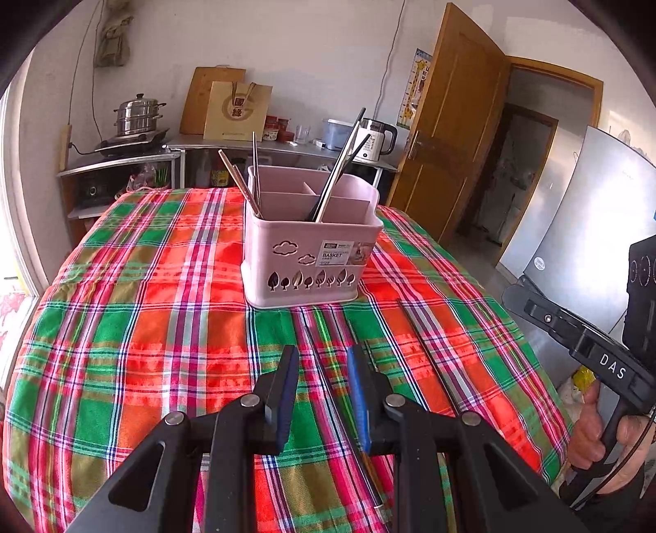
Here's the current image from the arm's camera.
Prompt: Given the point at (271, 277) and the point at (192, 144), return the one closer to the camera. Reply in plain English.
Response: The point at (271, 277) is closer.

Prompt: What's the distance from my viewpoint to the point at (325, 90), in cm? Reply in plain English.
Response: Roughly 122.5 centimeters.

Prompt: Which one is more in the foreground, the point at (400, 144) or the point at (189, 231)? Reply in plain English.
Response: The point at (189, 231).

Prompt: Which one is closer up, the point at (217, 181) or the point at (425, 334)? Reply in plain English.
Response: The point at (425, 334) is closer.

